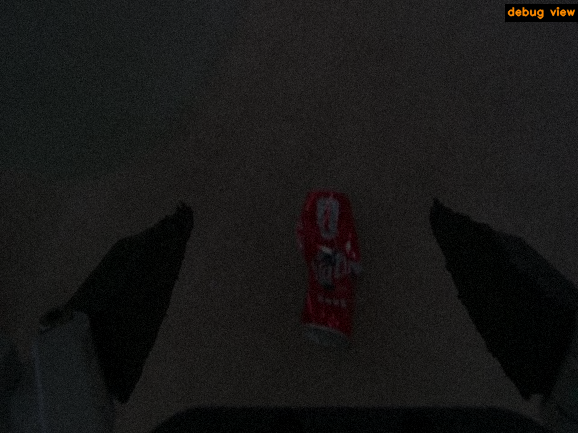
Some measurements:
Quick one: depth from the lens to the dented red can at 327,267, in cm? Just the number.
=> 31.4
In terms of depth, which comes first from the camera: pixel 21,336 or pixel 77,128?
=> pixel 21,336
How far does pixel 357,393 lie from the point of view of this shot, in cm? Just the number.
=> 30.7
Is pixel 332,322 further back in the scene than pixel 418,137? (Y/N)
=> N
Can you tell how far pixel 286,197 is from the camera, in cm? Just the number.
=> 41.1
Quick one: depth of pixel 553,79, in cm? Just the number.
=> 40.2
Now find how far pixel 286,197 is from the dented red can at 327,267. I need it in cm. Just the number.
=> 12.3
